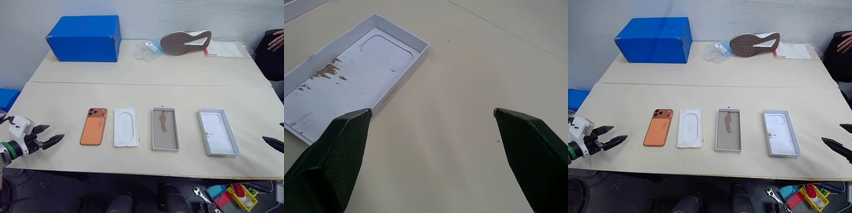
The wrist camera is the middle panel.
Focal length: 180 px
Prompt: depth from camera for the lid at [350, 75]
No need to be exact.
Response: 23 centimeters.

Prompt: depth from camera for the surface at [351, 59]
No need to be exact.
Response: 24 centimeters.

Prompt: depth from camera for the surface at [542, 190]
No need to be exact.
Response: 6 centimeters.

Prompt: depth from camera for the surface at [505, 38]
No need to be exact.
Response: 33 centimeters.

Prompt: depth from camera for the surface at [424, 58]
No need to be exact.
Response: 26 centimeters.

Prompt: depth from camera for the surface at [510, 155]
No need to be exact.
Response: 8 centimeters.

